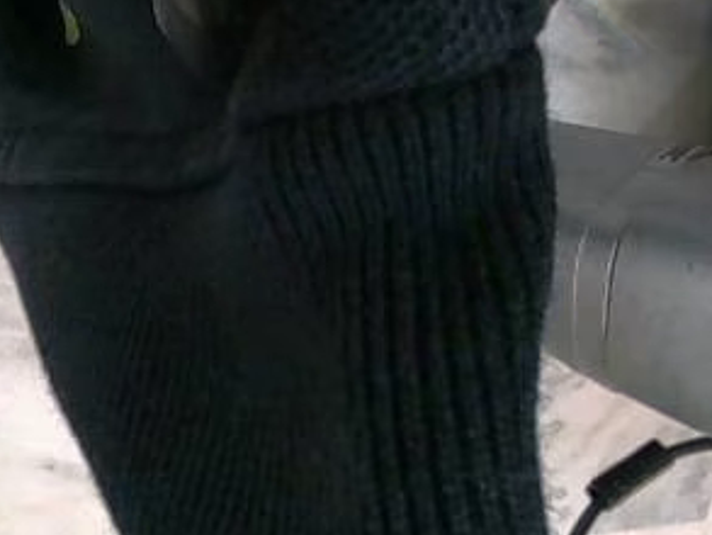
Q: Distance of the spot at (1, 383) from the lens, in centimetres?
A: Looks like 97.4 centimetres.
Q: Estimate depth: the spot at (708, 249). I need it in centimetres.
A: I'd estimate 29.7 centimetres.
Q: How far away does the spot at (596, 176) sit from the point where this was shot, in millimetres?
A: Depth: 330 millimetres.
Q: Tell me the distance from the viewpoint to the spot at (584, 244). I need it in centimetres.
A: That's 32.4 centimetres.
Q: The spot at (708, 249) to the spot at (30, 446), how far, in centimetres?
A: My estimate is 88.7 centimetres.
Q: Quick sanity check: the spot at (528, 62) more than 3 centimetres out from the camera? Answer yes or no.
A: yes
